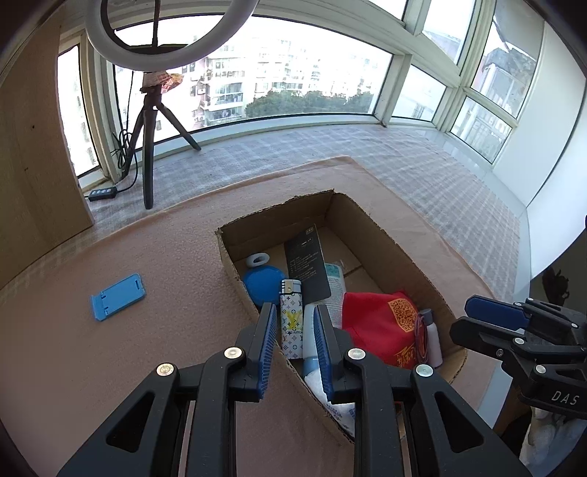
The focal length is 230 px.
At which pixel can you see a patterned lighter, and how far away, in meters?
(292, 323), 0.210 meters

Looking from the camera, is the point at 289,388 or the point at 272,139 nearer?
the point at 289,388

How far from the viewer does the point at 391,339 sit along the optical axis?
0.17m

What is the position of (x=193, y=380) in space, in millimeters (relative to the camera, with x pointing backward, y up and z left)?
(-64, -46, 36)

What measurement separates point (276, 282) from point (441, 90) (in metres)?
1.46

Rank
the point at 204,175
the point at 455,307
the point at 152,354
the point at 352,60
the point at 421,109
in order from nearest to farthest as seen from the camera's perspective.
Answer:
the point at 152,354
the point at 455,307
the point at 204,175
the point at 352,60
the point at 421,109

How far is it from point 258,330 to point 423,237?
36.8 cm

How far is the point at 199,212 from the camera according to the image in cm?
30.8

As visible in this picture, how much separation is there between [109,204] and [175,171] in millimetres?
143

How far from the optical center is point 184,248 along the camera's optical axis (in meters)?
0.27

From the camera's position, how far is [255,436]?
155 millimetres

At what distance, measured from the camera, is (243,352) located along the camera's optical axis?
7.6 centimetres

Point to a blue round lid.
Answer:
(262, 286)

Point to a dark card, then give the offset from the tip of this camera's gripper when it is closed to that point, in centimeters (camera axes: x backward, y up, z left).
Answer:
(306, 270), offset (-11.4, 1.3, -1.3)

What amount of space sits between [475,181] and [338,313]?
876mm

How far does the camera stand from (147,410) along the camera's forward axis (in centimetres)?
4.7

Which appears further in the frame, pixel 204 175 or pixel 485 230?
pixel 485 230

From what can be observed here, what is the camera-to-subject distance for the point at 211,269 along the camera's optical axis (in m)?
0.26

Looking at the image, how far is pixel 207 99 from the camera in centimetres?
40.1

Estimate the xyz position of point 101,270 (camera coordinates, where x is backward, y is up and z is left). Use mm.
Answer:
(-221, -27, 261)

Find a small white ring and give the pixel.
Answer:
(259, 259)
